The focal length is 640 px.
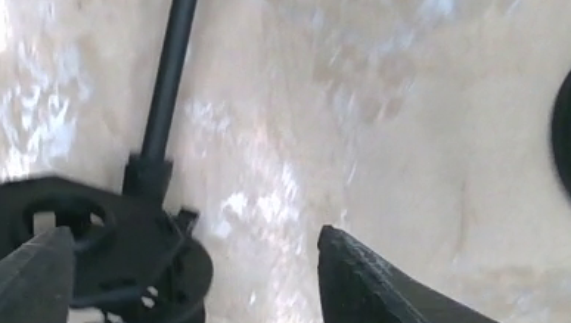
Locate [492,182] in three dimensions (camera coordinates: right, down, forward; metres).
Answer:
(0.101, 0.010, 0.336)

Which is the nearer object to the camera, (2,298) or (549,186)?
(2,298)

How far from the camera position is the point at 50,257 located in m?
0.127

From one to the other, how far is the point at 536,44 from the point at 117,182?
0.221 m

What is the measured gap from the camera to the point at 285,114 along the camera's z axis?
31.9 cm

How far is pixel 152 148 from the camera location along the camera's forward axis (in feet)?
0.958

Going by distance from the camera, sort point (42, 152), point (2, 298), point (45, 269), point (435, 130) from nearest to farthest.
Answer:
1. point (2, 298)
2. point (45, 269)
3. point (42, 152)
4. point (435, 130)

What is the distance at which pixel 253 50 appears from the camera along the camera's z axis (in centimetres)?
31.7

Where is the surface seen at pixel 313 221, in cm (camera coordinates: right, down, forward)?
(1.2, 3.0, 31.9)

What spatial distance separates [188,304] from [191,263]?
19mm

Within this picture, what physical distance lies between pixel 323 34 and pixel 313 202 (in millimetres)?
83

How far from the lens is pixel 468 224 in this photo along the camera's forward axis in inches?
13.10

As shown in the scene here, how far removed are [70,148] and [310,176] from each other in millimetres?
118

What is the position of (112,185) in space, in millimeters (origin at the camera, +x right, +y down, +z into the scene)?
(-84, 11, 303)

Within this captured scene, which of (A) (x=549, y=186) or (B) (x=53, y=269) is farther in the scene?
(A) (x=549, y=186)

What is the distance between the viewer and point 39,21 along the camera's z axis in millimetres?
299

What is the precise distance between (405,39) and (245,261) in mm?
136

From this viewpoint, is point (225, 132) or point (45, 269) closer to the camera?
point (45, 269)

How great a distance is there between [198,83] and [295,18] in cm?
5.8

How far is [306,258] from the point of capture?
318 mm

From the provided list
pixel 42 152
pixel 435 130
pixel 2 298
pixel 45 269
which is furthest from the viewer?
pixel 435 130

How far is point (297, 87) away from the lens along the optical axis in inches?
12.60

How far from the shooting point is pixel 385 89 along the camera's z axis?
0.328 meters
